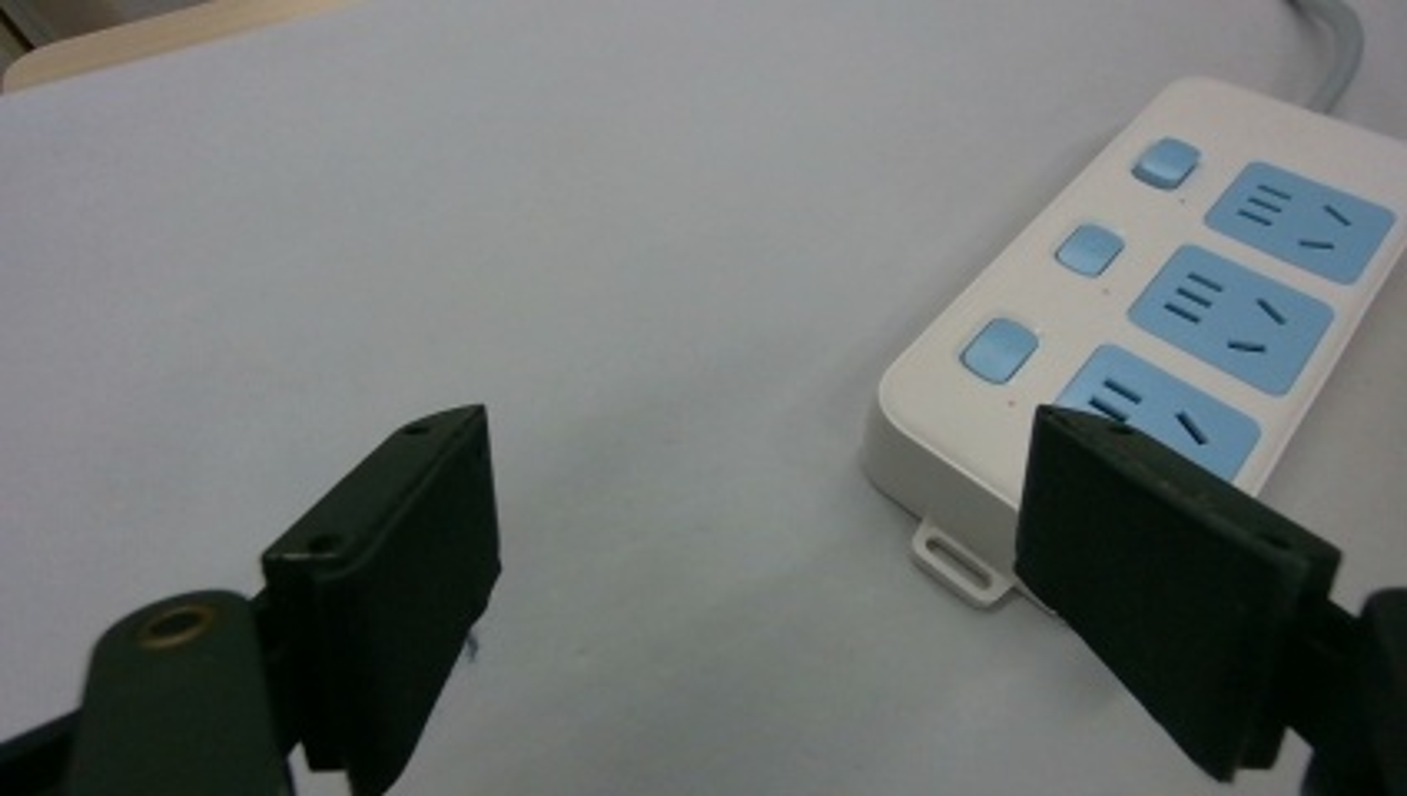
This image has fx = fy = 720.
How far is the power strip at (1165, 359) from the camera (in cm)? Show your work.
True size ≈ 7.5 cm
Endpoints: (1032, 227), (1273, 465)
Size in pixels = √((1273 − 1032)² + (465 − 227)²) = 339 px
Depth = focal length × true size ÷ size in pixels = 720 × 7.5 ÷ 339 = 15.9 cm
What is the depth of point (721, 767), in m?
0.140
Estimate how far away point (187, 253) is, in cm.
23.5
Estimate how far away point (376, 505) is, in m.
0.073
